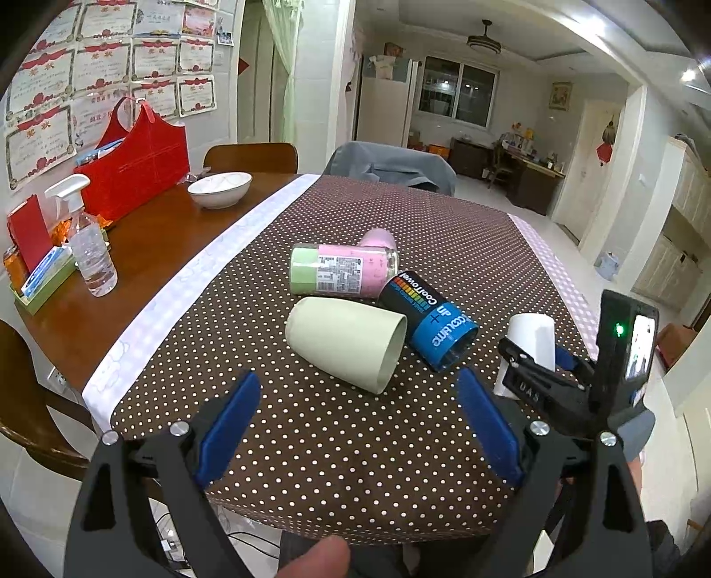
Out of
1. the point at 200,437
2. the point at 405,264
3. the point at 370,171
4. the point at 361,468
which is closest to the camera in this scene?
the point at 200,437

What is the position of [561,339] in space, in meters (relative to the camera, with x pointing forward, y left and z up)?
(0.336, -0.318, -0.067)

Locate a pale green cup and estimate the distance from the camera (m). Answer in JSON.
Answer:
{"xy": [347, 343], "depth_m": 0.224}

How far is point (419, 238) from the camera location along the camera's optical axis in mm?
512

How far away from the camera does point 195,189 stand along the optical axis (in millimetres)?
577

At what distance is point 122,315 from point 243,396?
35.2cm

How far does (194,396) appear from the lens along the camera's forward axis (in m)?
0.225

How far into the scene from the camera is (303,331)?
0.243 m

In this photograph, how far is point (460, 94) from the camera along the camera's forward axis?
11.447ft

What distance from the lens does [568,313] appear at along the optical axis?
37.9cm

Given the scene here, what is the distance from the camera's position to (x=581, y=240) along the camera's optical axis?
2571 millimetres

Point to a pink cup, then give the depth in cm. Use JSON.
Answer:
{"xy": [380, 238], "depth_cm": 38.9}

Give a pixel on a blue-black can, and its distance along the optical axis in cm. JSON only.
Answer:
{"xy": [427, 320], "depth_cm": 26.5}

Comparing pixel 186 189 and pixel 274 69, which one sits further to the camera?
pixel 274 69

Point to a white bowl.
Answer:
[220, 189]

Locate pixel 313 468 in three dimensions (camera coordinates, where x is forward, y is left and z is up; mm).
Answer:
(193, 37, -144)

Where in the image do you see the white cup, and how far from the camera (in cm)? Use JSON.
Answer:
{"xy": [533, 338], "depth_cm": 22.0}

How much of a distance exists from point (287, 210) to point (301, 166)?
220.4 cm

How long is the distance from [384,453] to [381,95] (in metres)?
4.291

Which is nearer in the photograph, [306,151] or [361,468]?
[361,468]

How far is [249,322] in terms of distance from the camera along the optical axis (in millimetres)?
312

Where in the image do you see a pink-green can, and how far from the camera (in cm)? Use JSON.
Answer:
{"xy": [342, 271], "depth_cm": 32.3}

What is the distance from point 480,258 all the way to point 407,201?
274 mm
